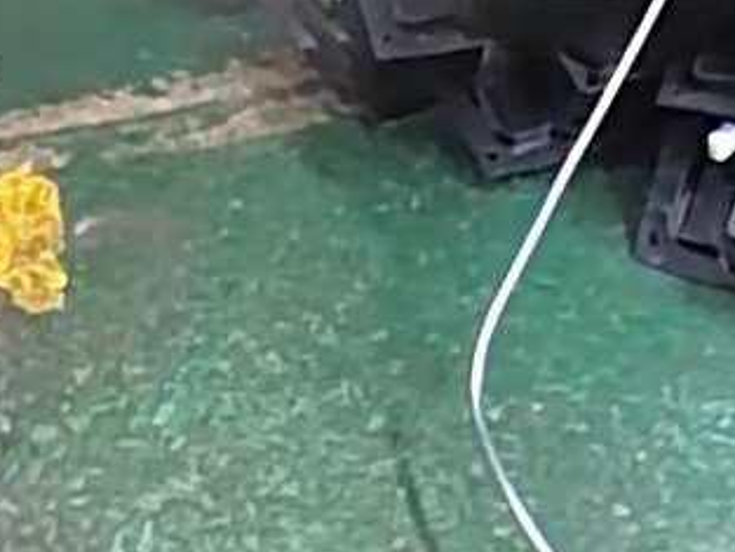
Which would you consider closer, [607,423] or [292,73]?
[607,423]

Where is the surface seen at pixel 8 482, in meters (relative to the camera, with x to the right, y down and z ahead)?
(-0.082, 0.047, 0.356)

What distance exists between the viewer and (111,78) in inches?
19.58

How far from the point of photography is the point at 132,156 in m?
0.456

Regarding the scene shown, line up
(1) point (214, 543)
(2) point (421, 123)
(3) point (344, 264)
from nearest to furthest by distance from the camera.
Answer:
1. (1) point (214, 543)
2. (3) point (344, 264)
3. (2) point (421, 123)

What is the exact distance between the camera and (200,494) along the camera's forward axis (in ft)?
1.143

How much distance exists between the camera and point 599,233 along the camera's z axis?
0.408m

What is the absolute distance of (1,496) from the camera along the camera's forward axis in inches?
13.91

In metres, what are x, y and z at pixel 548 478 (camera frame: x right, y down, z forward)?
(0.042, 0.047, 0.349)

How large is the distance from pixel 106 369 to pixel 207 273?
42 millimetres

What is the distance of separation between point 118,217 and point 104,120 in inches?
2.03

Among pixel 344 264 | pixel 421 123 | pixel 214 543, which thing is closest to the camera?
pixel 214 543

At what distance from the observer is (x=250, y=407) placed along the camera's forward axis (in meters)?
0.369

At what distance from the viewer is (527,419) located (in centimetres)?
36.0

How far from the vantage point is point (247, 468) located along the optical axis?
354 mm

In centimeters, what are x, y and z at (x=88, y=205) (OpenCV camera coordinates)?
(-7.9, -2.0, 43.7)

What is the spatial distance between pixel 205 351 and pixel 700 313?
0.413 feet

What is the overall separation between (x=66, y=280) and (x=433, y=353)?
10.4 centimetres

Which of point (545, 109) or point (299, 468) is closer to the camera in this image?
point (299, 468)

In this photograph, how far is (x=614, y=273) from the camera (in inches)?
15.54

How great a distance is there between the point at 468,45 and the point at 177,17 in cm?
13.4

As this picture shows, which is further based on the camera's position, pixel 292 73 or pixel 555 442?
pixel 292 73
